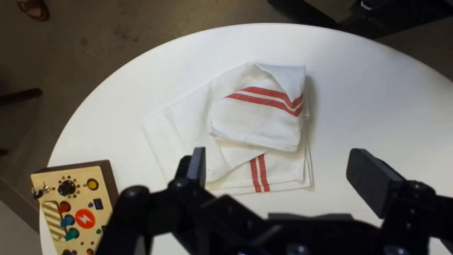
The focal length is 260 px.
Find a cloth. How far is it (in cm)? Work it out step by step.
Position in the image: (178, 128)
Endpoints: (146, 136), (302, 123)
Size in pixels = sqrt((302 - 146)^2 + (136 - 123)^2) = 157 px
True size: about 26.3 cm
Distance from the camera = focal length * true size / size in pixels = 260 * 26.3 / 157 = 43.6 cm
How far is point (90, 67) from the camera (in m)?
1.37
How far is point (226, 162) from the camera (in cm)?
43.1
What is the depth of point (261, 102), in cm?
38.3
